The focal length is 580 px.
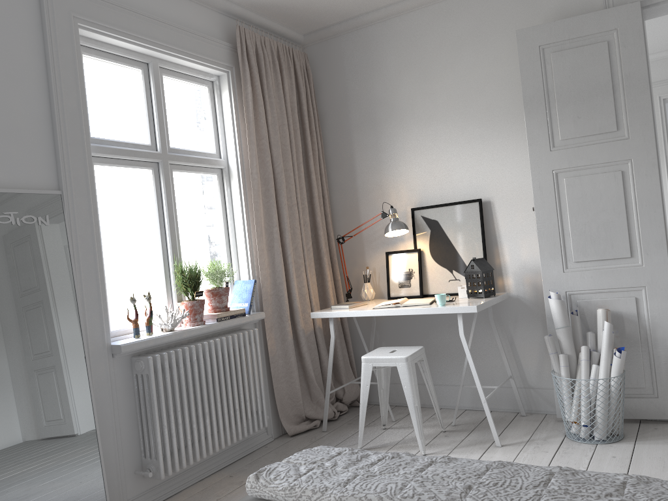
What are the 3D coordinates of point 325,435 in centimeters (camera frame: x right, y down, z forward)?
(-6, 119, 367)

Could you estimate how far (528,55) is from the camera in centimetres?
343

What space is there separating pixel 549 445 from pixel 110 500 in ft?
7.27

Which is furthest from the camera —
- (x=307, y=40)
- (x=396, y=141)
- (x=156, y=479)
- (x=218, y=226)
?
(x=307, y=40)

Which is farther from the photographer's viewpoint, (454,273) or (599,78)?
(454,273)

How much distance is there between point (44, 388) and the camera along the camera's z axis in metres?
2.39

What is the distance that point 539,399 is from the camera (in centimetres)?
364

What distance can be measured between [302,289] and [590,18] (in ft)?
7.83

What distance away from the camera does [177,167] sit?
3363mm

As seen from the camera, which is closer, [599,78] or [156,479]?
[156,479]

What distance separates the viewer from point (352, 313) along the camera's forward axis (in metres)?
3.54

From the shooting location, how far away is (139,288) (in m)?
3.08

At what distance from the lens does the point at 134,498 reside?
2791mm

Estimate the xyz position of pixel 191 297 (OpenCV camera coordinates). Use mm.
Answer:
(-790, 270, 3207)

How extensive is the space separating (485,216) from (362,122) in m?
1.14

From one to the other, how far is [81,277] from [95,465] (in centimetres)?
83

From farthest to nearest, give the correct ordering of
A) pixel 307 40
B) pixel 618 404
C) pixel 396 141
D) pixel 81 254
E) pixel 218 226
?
pixel 307 40 > pixel 396 141 > pixel 218 226 > pixel 618 404 > pixel 81 254

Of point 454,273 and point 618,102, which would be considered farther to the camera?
point 454,273

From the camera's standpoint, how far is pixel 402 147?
4048mm

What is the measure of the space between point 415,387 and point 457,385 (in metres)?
0.84

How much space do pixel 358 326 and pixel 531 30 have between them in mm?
2125

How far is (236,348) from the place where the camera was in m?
3.31

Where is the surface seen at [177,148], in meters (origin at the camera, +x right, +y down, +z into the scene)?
(-0.92, -0.58, 3.38)
